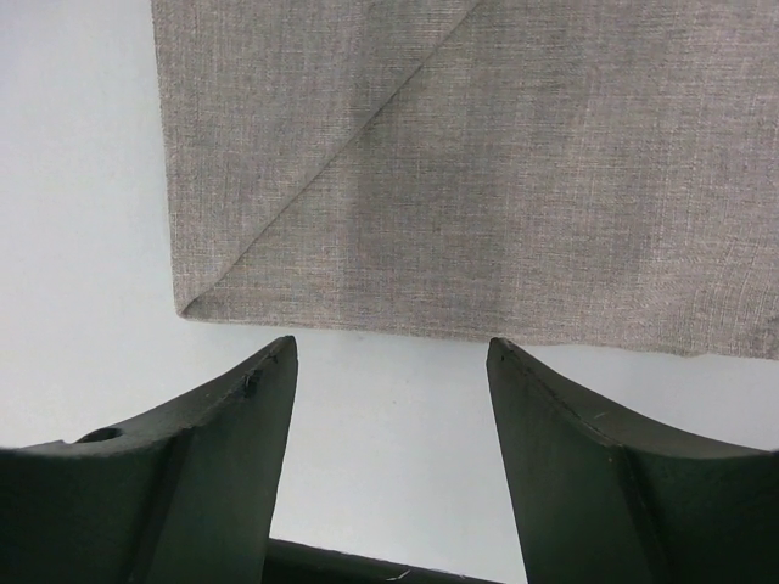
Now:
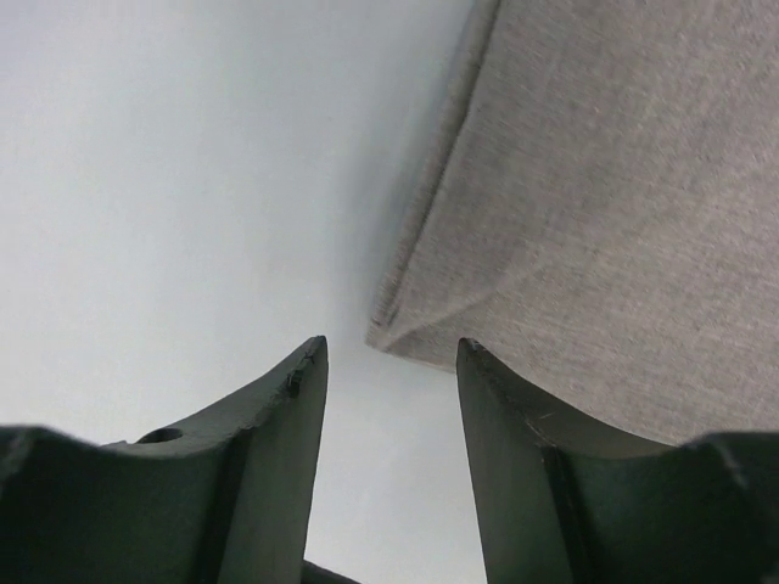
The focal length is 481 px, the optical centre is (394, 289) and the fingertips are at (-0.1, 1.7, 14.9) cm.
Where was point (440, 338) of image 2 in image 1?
[237, 298]
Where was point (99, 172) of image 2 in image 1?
out of view
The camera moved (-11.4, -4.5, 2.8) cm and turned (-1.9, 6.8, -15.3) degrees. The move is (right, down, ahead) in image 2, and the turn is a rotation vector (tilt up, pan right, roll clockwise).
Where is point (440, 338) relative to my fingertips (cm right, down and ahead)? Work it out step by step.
Same point in image 1: (237, 298)
Lens distortion: small
Corrected for the turn = (237, 298) rotated by (1.9, -6.8, 15.3) degrees = (177, 231)
Disparity in x = 177 − 440 = -263 px
Pixels from centre = 177 − 394 = -217 px
Depth = (focal length × move right − pixels from centre × move ahead) / disparity = (481 × (-11.4) − (-217) × 2.8) / (-263) = (-5483.4 − (-607.6)) / (-263) = -4875.8 / (-263) = 18.5 cm
Right of the camera = (x − centre x) × depth / focal length = (440 − 394) × 18.5 / 481 = 1.8 cm
Down from the camera = (y − centre y) × depth / focal length = (338 − 289) × 18.5 / 481 = 1.9 cm
Offset = (right, down, depth) − fingertips = (1.8, 1.9, 18.5) − (-0.1, 1.7, 14.9) = (1.9, 0.2, 3.6) cm
Would closing now pinch that exact spot? no
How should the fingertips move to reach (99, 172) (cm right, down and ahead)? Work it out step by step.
Same point in image 1: out of view, so can't triangulate
Depth by eye ≈ 18.2 cm
Right of the camera ≈ -11.3 cm
Down from the camera ≈ -4.5 cm
Offset = (right, down, depth) − fingertips = (-11.3, -4.5, 18.2) − (-0.1, 1.7, 14.9) = (-11.2, -6.2, 3.3) cm
Would closing now pinch that exact spot? no
